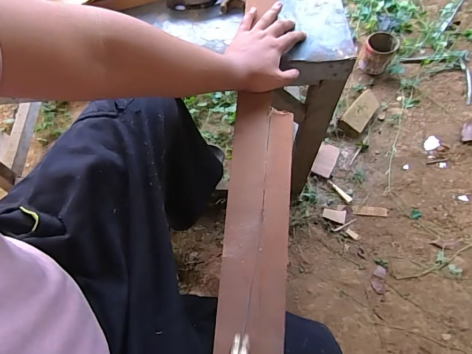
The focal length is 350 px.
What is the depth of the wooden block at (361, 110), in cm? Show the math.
Opposite edges: (376, 96), (343, 133)
True size ≈ 16.9 cm
Size in the image = √((376 − 343)² + (133 − 96)²) = 50 px
Depth = focal length × true size / size in the image = 350 × 16.9 / 50 = 118.3 cm
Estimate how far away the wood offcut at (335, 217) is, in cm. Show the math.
Opposite edges: (321, 214), (345, 217)
True size ≈ 7.5 cm
Size in the image = √((345 − 321)² + (217 − 214)²) = 24 px
Depth = focal length × true size / size in the image = 350 × 7.5 / 24 = 109.4 cm
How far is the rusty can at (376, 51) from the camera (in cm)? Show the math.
Opposite edges: (387, 32), (367, 75)
True size ≈ 17.2 cm
Size in the image = √((387 − 367)² + (75 − 32)²) = 47 px
Depth = focal length × true size / size in the image = 350 × 17.2 / 47 = 128.1 cm
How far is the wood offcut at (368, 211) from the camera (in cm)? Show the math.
Opposite edges: (352, 210), (388, 212)
True size ≈ 11.0 cm
Size in the image = √((388 − 352)² + (212 − 210)²) = 36 px
Depth = focal length × true size / size in the image = 350 × 11.0 / 36 = 106.9 cm
